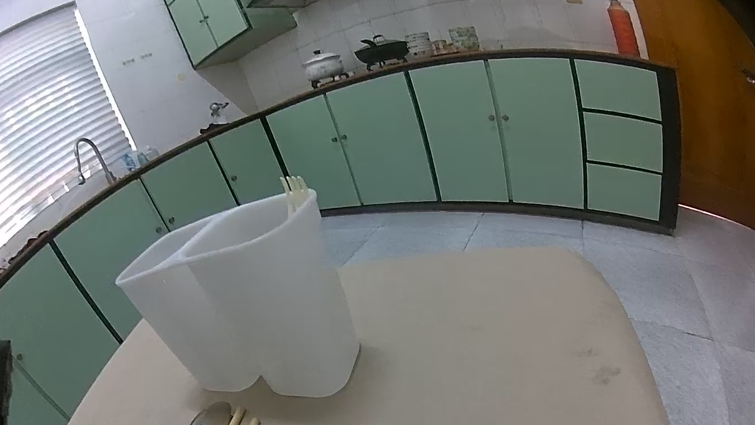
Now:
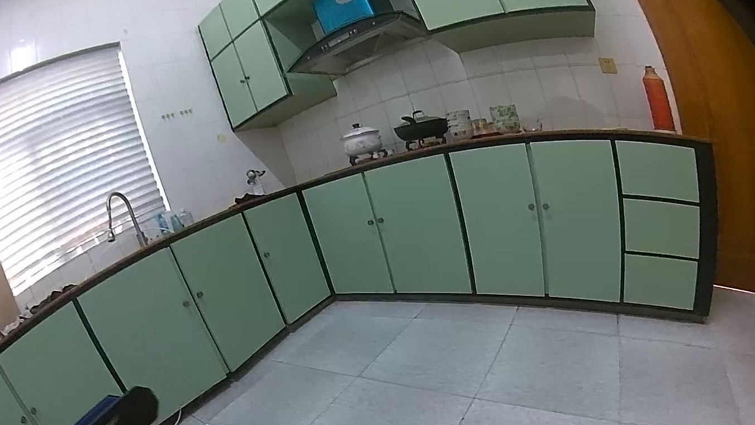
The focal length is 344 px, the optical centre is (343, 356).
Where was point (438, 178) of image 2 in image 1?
[399, 97]
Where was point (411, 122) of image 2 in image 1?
[371, 45]
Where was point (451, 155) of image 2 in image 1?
[411, 73]
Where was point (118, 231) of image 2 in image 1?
[87, 175]
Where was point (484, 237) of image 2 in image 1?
[445, 147]
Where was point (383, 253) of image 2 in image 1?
[347, 168]
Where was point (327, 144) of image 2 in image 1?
[285, 75]
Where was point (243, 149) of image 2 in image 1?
[204, 84]
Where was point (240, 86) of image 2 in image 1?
[199, 26]
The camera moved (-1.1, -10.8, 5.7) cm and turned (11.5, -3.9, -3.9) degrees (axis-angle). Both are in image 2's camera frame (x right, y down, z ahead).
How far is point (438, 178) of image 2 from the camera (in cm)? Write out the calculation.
Match in image 1: (399, 97)
Lens distortion: too large to triangulate
Depth ≈ 131.6 cm
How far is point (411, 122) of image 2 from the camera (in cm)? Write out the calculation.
Match in image 1: (371, 45)
Lens distortion: too large to triangulate
Depth ≈ 133.2 cm
